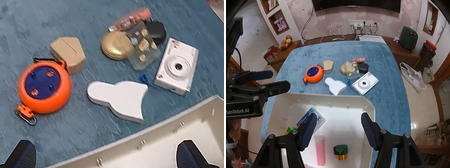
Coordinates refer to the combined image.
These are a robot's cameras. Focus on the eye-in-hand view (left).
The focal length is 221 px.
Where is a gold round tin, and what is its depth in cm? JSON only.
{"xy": [117, 46], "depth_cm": 34.7}
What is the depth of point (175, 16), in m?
0.404
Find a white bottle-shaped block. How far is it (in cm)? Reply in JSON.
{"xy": [118, 98], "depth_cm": 30.7}
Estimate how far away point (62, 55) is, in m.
0.328
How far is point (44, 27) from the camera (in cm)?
38.1
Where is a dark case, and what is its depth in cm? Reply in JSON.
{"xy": [156, 30], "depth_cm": 36.0}
